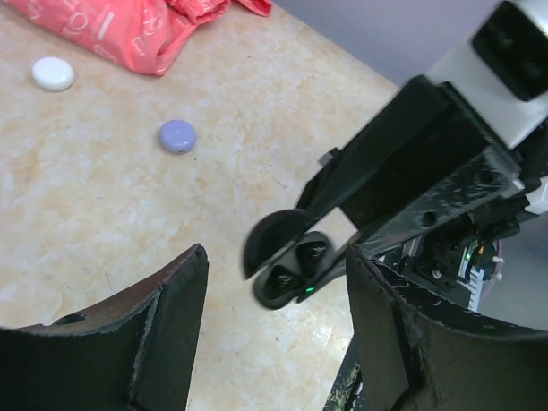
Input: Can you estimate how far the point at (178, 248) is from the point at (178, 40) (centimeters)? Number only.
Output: 33.5
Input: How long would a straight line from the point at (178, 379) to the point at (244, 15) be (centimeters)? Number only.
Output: 67.9
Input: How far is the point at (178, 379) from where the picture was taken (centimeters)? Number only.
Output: 10.6
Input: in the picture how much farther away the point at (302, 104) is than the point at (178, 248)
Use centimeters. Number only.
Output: 16.7
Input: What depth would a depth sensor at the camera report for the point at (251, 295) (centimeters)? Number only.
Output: 42.9
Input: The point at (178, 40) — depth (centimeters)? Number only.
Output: 54.8
